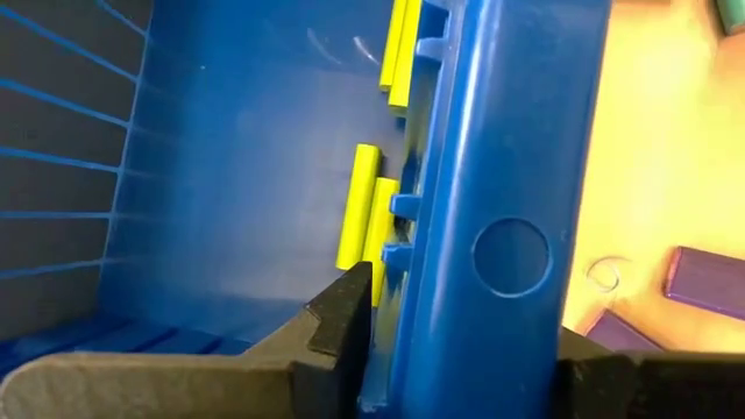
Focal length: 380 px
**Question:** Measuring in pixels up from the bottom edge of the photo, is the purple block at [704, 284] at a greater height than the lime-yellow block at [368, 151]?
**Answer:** no

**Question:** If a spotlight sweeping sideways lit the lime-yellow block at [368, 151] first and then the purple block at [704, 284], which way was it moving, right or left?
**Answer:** right

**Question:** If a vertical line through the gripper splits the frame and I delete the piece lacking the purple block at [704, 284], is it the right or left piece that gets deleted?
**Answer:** left

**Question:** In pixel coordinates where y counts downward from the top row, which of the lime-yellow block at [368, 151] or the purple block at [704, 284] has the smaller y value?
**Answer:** the lime-yellow block

